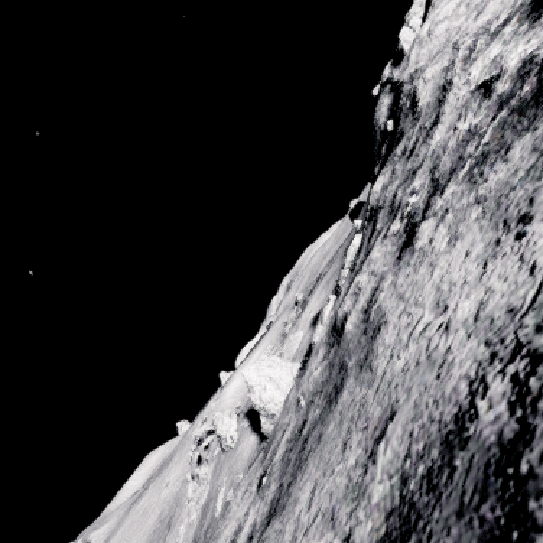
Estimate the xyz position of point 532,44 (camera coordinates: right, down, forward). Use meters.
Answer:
(1.53, -1.34, 2.88)

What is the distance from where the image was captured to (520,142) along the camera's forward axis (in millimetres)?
2348

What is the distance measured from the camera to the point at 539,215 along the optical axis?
5.94 feet

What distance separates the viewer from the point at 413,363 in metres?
2.13

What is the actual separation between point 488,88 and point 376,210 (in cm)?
171

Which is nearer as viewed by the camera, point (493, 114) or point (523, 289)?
point (523, 289)

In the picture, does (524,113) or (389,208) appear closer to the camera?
(524,113)

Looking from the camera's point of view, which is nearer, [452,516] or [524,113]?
[452,516]

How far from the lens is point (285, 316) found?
1779 inches

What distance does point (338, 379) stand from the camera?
10.5 feet

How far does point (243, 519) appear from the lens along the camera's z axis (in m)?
3.70

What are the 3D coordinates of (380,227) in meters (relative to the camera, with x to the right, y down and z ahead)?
(0.95, -0.39, 4.21)

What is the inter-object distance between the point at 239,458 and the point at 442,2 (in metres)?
24.8

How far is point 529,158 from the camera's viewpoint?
2152 mm

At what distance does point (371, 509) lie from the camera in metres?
1.86

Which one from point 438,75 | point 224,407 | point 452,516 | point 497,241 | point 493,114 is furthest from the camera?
point 224,407

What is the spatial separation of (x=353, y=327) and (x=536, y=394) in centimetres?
218

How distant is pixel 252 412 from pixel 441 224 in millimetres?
26954

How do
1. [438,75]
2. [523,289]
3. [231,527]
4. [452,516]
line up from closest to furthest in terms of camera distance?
[452,516], [523,289], [231,527], [438,75]

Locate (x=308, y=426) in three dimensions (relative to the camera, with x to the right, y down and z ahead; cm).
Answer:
(25, 110, 332)

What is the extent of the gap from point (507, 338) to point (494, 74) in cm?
231

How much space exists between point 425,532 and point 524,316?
731 mm

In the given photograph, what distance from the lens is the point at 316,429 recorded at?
10.1ft
